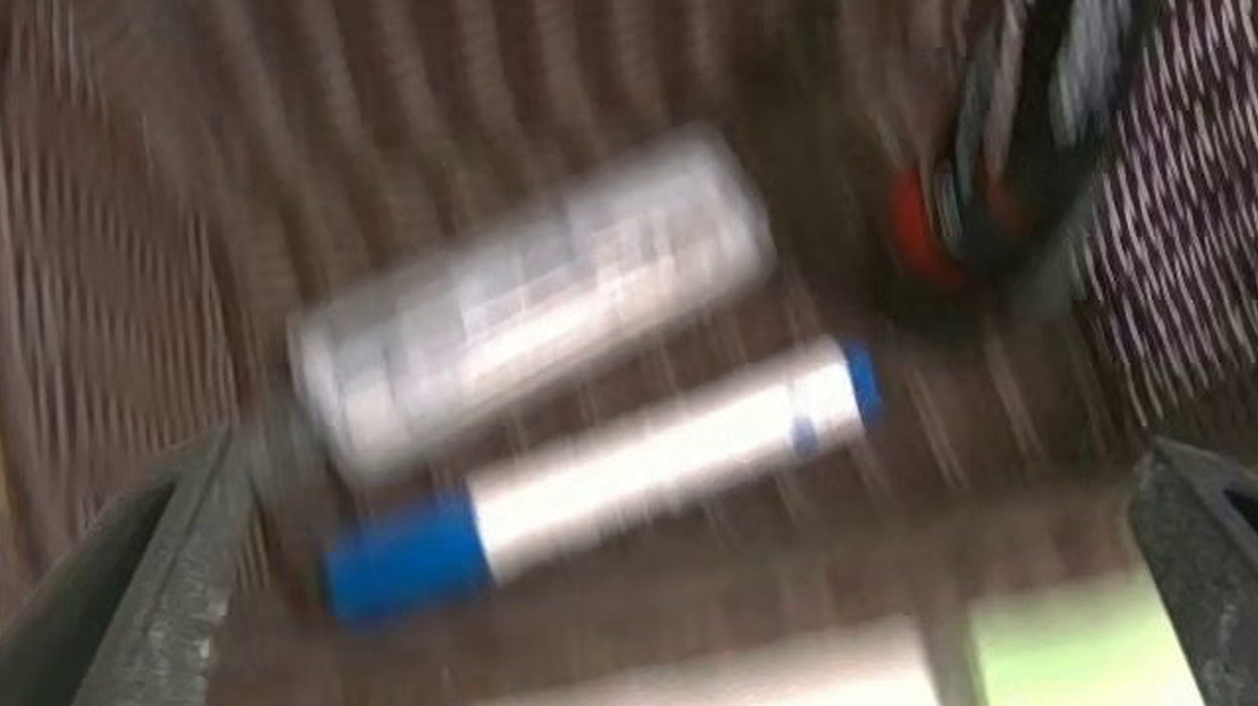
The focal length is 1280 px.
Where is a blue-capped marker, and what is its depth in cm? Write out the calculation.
Pixel: (618, 478)
Edges: (328, 592), (873, 372)
Span in the image = sqrt((873 - 328)**2 + (592 - 372)**2) = 588 px
Real span ~ 15.8 cm
Distance = focal length * real span / span in the image = 1280 * 15.8 / 588 = 34.4 cm
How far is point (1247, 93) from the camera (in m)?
0.290
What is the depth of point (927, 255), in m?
0.348
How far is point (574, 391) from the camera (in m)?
0.346
